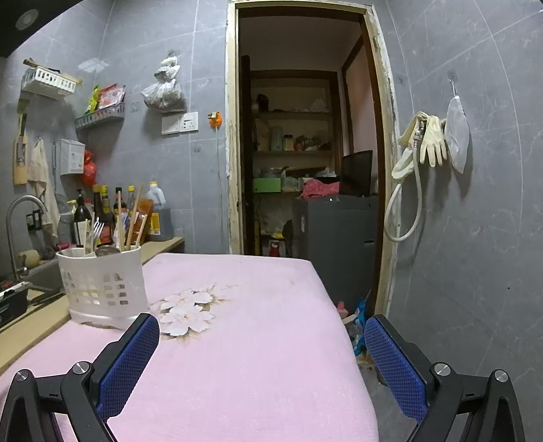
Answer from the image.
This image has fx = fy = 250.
Work out how far pixel (266,275) is from pixel (98,144). Measure in centimeters.
Answer: 107.3
Could you estimate how far pixel (269,149) is from the camera? Measure in centimeters.
Answer: 224.0
Checking: how far is pixel (268,250) from my camera right now? Measure in centimeters.
Answer: 209.2
Checking: how far is pixel (98,144) from my camera right now? Measure in centimeters.
Answer: 97.5
Need depth of pixel (297,266) from the camera. Measure in centimeters.
Answer: 63.7
Checking: how far is pixel (266,275) from my camera right now? Measure in centimeters.
Answer: 57.6
